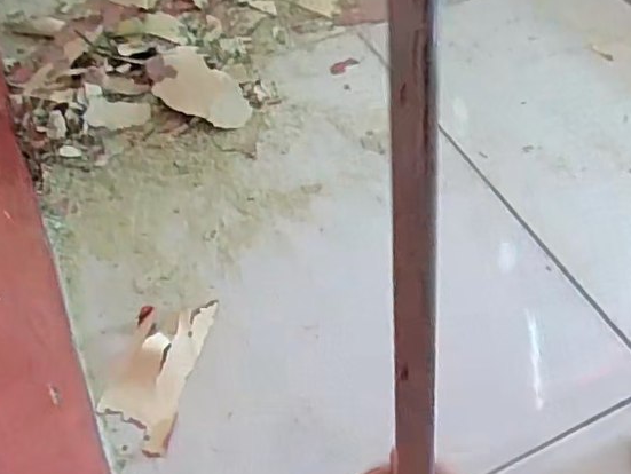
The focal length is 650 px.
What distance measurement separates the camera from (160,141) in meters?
0.789

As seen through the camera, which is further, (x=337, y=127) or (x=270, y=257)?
(x=337, y=127)

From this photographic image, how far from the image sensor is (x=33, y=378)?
0.593 meters

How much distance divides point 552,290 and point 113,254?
0.480m

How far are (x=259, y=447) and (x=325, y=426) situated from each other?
0.199ft

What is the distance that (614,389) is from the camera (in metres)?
0.710

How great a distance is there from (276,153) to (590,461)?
1.516ft

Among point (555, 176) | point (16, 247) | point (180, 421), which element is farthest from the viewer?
point (555, 176)

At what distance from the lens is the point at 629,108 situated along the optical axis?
0.791m

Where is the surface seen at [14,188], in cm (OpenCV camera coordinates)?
(-33.1, -5.4, 71.6)

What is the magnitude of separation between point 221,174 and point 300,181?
94 millimetres

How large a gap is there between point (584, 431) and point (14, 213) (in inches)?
23.53

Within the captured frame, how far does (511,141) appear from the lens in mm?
771

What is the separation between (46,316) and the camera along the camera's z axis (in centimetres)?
64.0

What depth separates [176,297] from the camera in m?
0.661

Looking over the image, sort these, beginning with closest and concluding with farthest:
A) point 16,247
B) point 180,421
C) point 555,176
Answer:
point 180,421, point 16,247, point 555,176

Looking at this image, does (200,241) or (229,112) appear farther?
(229,112)

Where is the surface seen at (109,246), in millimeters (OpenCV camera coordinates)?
(-223, 11, 705)

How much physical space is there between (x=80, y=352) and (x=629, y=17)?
82.9 cm

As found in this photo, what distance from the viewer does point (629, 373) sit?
710mm

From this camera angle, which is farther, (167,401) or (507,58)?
(507,58)

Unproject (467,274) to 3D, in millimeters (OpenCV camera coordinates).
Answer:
(170, 42, 727)

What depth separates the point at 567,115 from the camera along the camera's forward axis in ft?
2.605
